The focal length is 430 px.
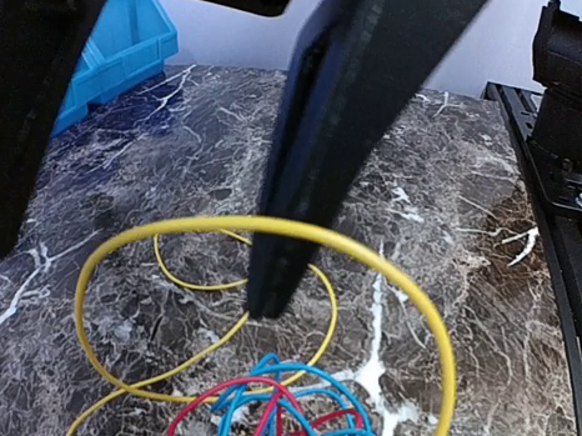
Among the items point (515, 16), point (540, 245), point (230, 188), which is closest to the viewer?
point (540, 245)

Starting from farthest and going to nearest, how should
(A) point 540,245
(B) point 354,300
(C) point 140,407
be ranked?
1. (A) point 540,245
2. (B) point 354,300
3. (C) point 140,407

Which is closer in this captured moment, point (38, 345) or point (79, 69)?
point (38, 345)

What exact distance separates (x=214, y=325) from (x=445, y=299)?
132mm

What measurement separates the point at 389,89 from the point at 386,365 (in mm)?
171

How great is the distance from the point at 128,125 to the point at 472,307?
36.4 cm

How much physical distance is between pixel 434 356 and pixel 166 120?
0.34 m

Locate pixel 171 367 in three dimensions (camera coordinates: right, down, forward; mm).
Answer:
(-60, 74, 199)

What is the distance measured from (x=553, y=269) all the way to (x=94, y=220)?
32.8 cm

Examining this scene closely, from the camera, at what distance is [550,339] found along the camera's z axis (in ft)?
0.68

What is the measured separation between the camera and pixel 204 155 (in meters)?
0.36

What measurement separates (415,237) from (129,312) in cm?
18.6

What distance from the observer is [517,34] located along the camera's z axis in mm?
496

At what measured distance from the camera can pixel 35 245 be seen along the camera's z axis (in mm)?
272

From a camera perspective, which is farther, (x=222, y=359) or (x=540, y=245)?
(x=540, y=245)

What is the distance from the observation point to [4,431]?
162 mm

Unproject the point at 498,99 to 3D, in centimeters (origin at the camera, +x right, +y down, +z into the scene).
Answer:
(26.6, -15.6, 49.5)

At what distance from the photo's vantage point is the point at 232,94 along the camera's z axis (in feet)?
1.56

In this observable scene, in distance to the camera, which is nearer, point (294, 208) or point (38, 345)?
point (294, 208)

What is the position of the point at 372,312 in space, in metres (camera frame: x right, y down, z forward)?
(0.045, 0.052, 0.228)

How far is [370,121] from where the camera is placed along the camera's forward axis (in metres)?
0.06

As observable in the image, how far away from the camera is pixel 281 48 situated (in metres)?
0.60

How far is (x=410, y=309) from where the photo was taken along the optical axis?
0.752 ft
